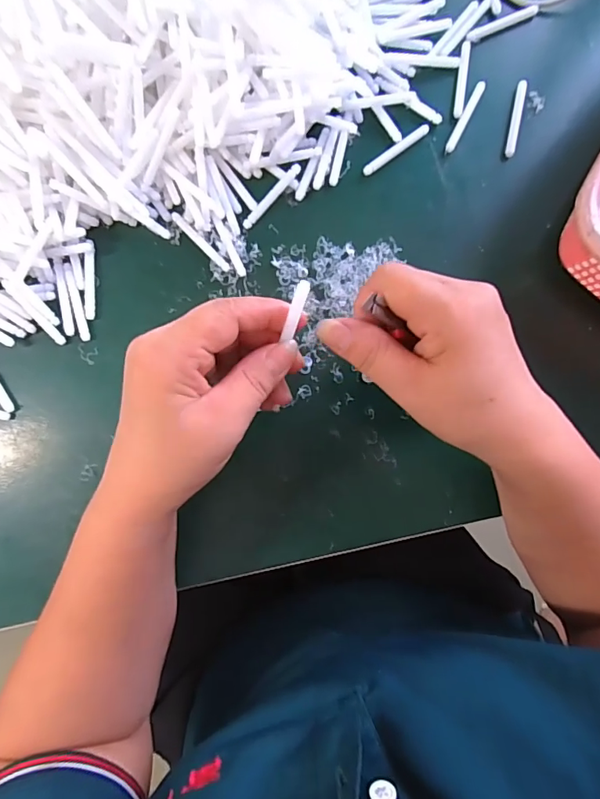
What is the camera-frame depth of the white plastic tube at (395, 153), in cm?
33.8
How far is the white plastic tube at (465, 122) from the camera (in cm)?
34.3
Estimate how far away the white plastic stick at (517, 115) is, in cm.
34.3
